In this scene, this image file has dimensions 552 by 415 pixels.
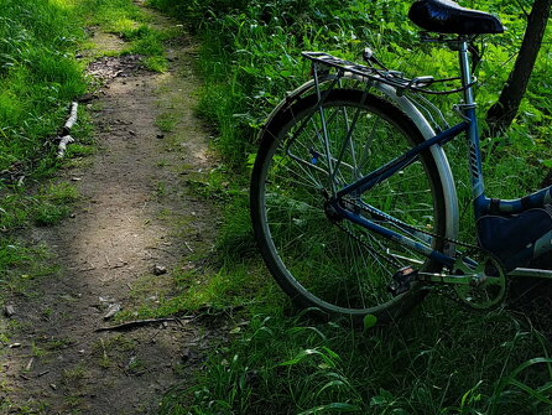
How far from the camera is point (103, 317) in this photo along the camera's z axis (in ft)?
10.4

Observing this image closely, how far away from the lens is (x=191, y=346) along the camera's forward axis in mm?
3010

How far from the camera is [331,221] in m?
3.16

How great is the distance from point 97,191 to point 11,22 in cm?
292

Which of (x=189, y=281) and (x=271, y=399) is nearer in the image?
(x=271, y=399)

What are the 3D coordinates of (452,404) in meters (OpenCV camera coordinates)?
(0.59, 0.65, 2.45)

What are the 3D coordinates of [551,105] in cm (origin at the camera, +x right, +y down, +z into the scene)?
(168, -62, 419)

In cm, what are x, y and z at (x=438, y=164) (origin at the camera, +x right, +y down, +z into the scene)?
(62, -17, 266)

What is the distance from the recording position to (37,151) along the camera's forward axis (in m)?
4.47

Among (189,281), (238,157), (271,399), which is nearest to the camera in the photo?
(271,399)

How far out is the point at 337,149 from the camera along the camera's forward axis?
3028mm

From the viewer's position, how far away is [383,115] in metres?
2.88

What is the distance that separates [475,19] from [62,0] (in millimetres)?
6085

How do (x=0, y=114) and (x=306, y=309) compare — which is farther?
(x=0, y=114)

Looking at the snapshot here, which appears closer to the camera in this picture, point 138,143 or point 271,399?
point 271,399

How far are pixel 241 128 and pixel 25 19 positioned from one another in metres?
3.12

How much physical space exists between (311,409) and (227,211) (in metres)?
1.63

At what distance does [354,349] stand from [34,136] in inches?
109

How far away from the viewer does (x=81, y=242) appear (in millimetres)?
3677

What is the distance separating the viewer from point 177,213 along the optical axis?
397cm

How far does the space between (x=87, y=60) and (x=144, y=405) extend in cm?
410

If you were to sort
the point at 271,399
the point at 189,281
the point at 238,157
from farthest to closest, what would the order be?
1. the point at 238,157
2. the point at 189,281
3. the point at 271,399

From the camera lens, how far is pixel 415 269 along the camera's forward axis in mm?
2767
